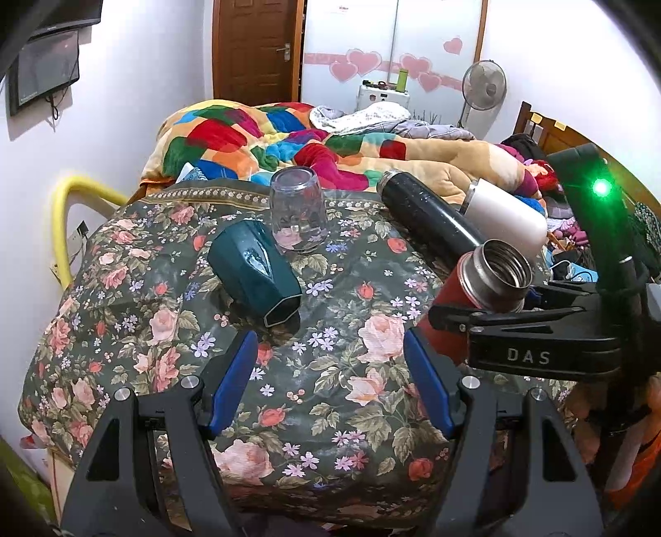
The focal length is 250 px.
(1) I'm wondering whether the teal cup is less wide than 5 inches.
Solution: yes
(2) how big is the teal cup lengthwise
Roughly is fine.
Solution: 4 inches
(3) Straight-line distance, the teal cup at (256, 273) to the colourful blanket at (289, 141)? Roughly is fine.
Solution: 27 inches
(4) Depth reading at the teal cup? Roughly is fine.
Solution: 8 inches
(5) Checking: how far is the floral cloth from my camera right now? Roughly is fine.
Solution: 8 inches
